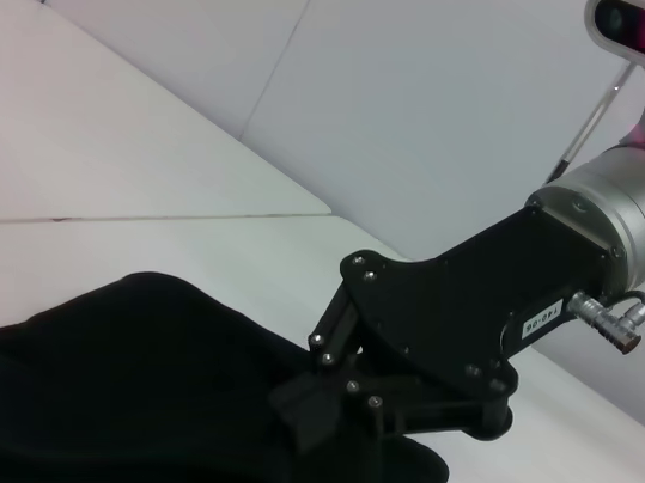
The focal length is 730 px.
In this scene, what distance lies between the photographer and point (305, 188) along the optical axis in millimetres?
970

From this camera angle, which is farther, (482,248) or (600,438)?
(600,438)

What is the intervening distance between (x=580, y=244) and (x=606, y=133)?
0.569 m

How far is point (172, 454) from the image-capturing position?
320 millimetres

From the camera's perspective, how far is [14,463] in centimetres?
28.2

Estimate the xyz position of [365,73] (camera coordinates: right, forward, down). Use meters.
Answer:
(0.054, 0.923, -0.211)

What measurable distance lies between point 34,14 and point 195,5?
21.7 centimetres

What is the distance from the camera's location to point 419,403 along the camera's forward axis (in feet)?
0.801

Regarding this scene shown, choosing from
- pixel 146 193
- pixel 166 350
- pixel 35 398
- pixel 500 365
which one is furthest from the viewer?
pixel 146 193

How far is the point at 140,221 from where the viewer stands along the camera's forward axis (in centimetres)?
58.5

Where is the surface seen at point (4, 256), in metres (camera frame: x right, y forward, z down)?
(-0.187, 0.434, 0.009)

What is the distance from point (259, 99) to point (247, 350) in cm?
61.4

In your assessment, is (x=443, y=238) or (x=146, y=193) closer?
(x=146, y=193)

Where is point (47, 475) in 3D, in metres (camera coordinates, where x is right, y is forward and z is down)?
(-0.107, 0.285, 0.091)

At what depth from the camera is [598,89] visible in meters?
0.808

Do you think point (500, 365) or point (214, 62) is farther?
point (214, 62)

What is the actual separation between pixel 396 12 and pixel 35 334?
0.672 metres

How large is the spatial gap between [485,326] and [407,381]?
0.036m

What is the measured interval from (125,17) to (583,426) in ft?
2.678

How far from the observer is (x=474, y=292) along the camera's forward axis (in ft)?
0.900

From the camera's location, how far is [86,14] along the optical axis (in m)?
1.085

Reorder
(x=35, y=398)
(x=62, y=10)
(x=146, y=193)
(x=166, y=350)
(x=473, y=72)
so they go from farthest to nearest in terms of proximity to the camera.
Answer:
(x=62, y=10) > (x=473, y=72) > (x=146, y=193) > (x=166, y=350) > (x=35, y=398)

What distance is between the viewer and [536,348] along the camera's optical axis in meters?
0.855
